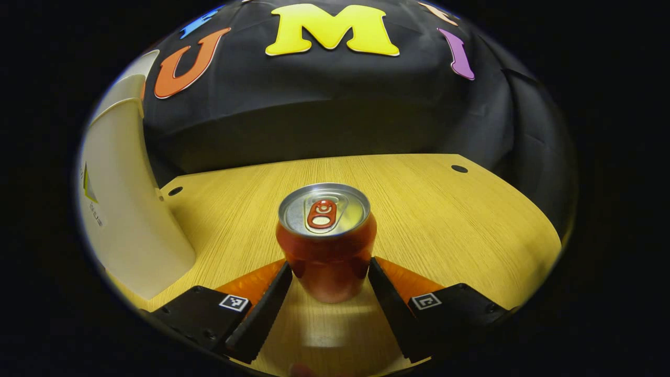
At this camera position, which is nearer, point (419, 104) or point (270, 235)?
point (270, 235)

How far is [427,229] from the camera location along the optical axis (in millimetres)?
194

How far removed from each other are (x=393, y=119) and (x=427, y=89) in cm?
15.3

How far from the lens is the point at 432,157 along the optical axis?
432mm

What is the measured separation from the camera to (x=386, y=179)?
324mm

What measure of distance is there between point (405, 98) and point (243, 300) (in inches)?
19.79

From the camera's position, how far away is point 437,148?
1.488ft

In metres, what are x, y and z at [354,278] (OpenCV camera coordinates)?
(0.013, 0.065, 0.098)

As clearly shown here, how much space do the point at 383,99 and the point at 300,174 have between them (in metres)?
0.30

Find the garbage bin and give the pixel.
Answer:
[131,210]

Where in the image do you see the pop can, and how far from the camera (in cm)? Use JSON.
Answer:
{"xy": [325, 241], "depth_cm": 7.7}

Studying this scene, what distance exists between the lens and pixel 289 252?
8.4 cm

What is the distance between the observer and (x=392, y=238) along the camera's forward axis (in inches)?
7.37

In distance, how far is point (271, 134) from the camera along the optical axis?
37.8 cm

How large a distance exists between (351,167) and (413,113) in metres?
0.25

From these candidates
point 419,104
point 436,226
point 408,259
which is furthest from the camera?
point 419,104

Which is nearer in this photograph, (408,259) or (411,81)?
(408,259)

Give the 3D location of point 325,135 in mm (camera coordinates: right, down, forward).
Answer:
(-23, -164, 403)

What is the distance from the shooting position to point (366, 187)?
29.6 cm
